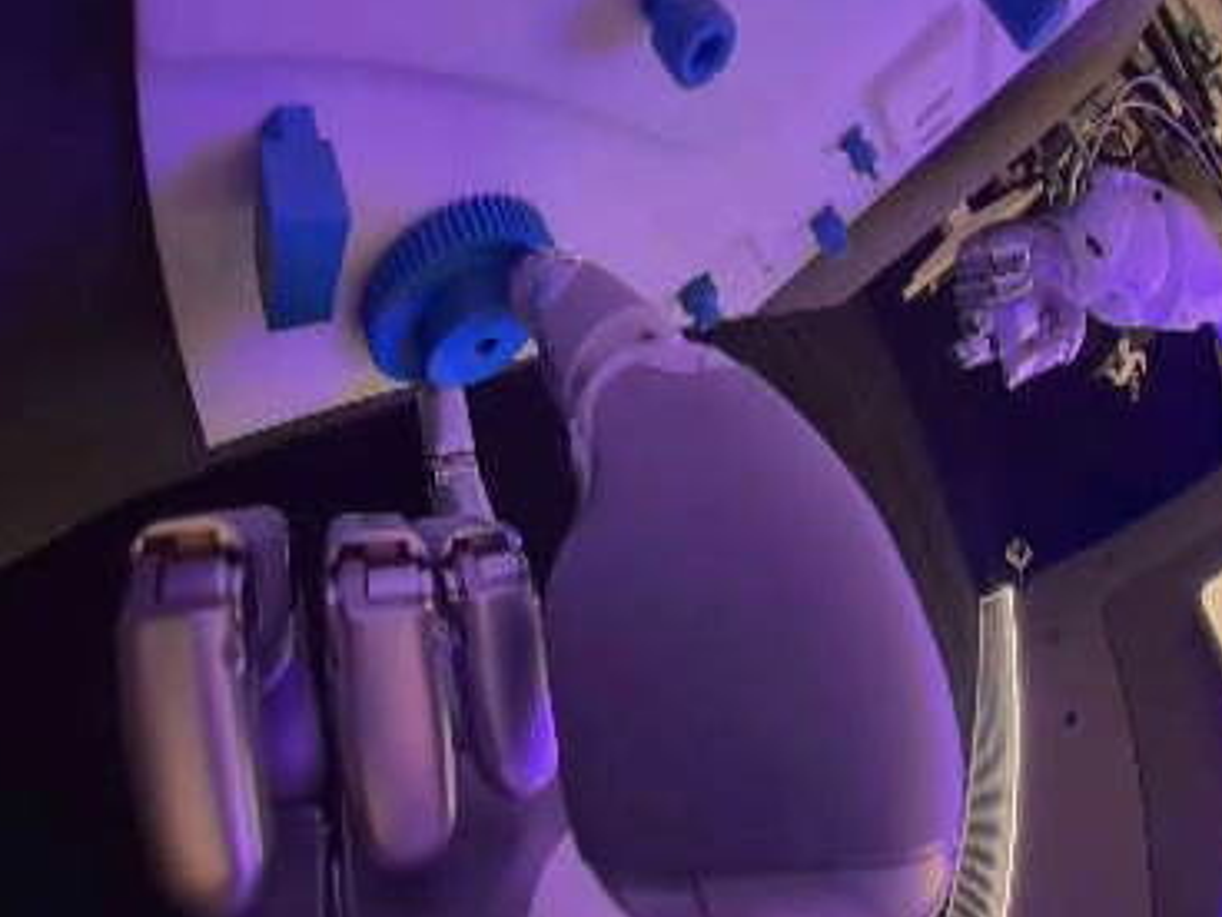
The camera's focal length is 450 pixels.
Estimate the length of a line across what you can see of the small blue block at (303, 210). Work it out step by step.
True span ≈ 3.1 cm
Opposite edges: (303, 107), (303, 327)
Apparent span = 327 - 107 = 220 px
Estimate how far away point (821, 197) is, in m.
0.217
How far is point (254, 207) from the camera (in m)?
0.069
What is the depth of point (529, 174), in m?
0.102
